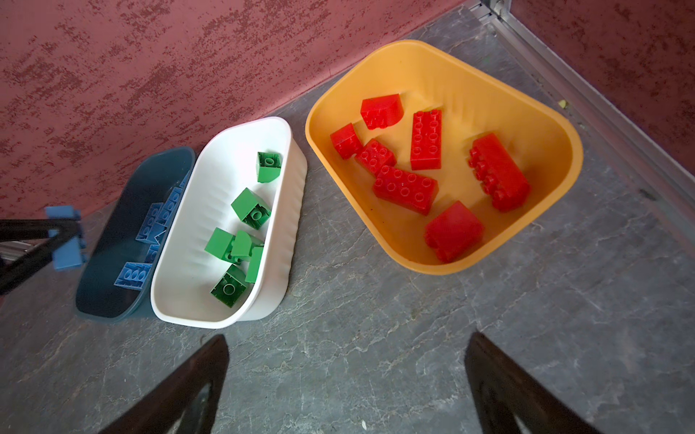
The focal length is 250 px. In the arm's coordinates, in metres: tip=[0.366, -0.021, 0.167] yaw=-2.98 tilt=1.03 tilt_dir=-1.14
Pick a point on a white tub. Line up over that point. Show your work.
White tub: pixel (189, 272)
Where the gripper would land: (410, 351)
Gap right in the picture ≈ -0.270 m
Gap up in the picture ≈ 0.090 m
Picture right, in the arm's axes = (cos(yaw), sin(yaw)) = (cos(-2.98), sin(-2.98)) = (-0.987, -0.161)
Picture up, in the arm's axes = (-sin(yaw), cos(yaw)) = (0.161, -0.987)
Move = gap right × picture right + gap up × picture up = -0.270 × (-0.987, -0.161) + 0.090 × (0.161, -0.987) = (0.281, -0.045) m
New position = tip + move = (0.366, -0.021) + (0.281, -0.045) = (0.647, -0.066) m
Distance to move = √(0.281² + (-0.045)²) = 0.285 m
Lined up to begin with (within 0.02 m)? 0.285 ≥ 0.02, so no
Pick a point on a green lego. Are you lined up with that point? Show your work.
Green lego: pixel (252, 210)
Where the gripper would land: (410, 351)
Gap right in the picture ≈ -0.174 m
Gap up in the picture ≈ 0.153 m
Picture right, in the arm's axes = (cos(yaw), sin(yaw)) = (cos(-2.98), sin(-2.98)) = (-0.987, -0.161)
Picture up, in the arm's axes = (-sin(yaw), cos(yaw)) = (0.161, -0.987)
Move = gap right × picture right + gap up × picture up = -0.174 × (-0.987, -0.161) + 0.153 × (0.161, -0.987) = (0.196, -0.123) m
New position = tip + move = (0.366, -0.021) + (0.196, -0.123) = (0.562, -0.144) m
Distance to move = √(0.196² + (-0.123)²) = 0.231 m
Lined up (within 0.02 m)? 0.231 ≥ 0.02, so no
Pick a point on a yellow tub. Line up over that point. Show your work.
Yellow tub: pixel (406, 68)
Where the gripper would land: (410, 351)
Gap right in the picture ≈ 0.044 m
Gap up in the picture ≈ 0.290 m
Picture right, in the arm's axes = (cos(yaw), sin(yaw)) = (cos(-2.98), sin(-2.98)) = (-0.987, -0.161)
Picture up, in the arm's axes = (-sin(yaw), cos(yaw)) = (0.161, -0.987)
Move = gap right × picture right + gap up × picture up = 0.044 × (-0.987, -0.161) + 0.290 × (0.161, -0.987) = (0.003, -0.293) m
New position = tip + move = (0.366, -0.021) + (0.003, -0.293) = (0.369, -0.314) m
Distance to move = √(0.003² + (-0.293)²) = 0.293 m
Lined up to begin with (within 0.02 m)? 0.293 ≥ 0.02, so no
